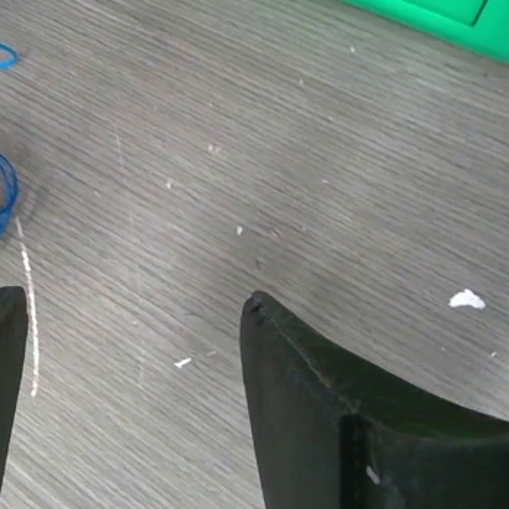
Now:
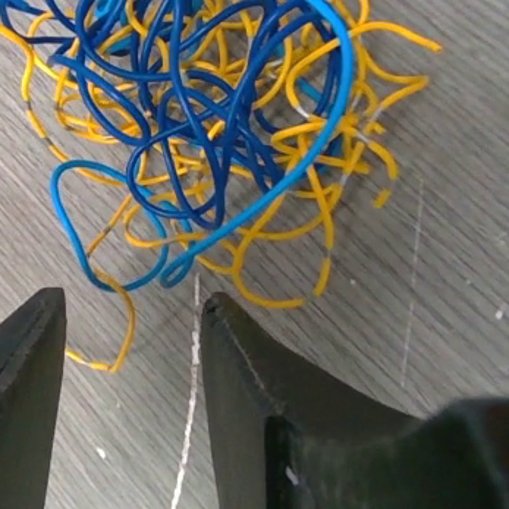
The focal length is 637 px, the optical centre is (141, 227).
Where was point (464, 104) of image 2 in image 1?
[125, 79]
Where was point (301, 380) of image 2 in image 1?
on the gripper
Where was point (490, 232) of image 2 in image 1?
[153, 142]
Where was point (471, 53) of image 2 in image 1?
[121, 52]
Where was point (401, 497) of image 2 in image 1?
on the gripper
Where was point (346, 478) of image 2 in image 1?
on the gripper
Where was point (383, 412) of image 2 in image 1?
on the gripper
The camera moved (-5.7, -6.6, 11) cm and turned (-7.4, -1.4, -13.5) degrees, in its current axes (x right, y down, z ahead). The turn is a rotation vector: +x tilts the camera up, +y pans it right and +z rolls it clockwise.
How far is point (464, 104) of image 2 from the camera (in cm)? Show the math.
Same point in image 1: (125, 79)
Lens distortion: small
With the camera's turn undone = (125, 79) rotated by (7.4, 1.4, 13.5) degrees = (186, -8)
Shift in x = 186 - 464 = -278 px
Pixels from centre = 186 - 141 = 45 px
Depth = (focal length · move right - pixels from centre · move ahead) / shift = (637 · (-5.7) - 45 · 11) / (-278) = (-3630.9 - 495) / (-278) = -4125.9 / (-278) = 14.8 cm
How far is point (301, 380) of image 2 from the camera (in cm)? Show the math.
Same point in image 1: it moves with the camera, so can't triangulate
Depth ≈ 8.9 cm
